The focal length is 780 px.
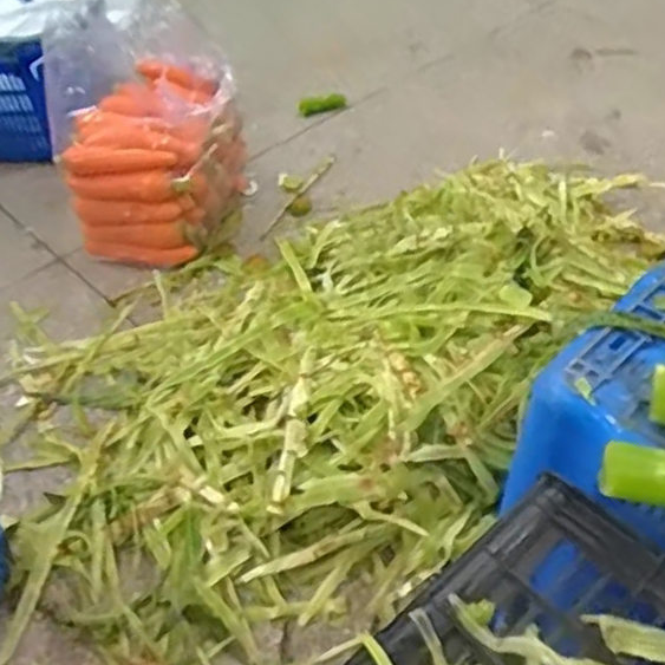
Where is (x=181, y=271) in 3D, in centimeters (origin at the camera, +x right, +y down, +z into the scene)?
(-25.4, -10.3, 130.4)

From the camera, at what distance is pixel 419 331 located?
102.4 centimetres

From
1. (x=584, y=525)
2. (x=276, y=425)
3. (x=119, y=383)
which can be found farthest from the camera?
(x=119, y=383)

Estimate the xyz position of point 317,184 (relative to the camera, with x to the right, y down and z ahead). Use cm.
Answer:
(-2.9, -28.1, 147.4)

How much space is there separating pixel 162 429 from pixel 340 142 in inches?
30.29

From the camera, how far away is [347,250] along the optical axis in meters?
1.269

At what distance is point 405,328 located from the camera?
1.030 meters

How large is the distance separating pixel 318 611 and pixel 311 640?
3.2 centimetres

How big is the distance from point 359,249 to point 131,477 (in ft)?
1.674

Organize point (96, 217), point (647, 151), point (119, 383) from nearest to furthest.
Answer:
point (119, 383) < point (96, 217) < point (647, 151)

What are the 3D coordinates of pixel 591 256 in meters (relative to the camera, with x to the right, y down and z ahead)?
(0.376, -0.110, 1.133)

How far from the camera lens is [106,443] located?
3.473ft

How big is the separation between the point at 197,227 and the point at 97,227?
0.169 metres

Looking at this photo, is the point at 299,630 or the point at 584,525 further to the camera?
the point at 299,630

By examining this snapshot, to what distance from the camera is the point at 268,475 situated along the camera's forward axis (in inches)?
37.71

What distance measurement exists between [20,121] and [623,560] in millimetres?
1370

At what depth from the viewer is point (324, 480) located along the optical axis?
923 mm

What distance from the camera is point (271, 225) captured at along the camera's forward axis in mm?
1390

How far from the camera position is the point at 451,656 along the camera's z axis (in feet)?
1.777

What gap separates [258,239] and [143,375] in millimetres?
333

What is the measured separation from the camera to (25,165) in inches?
61.97

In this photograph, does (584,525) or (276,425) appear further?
(276,425)
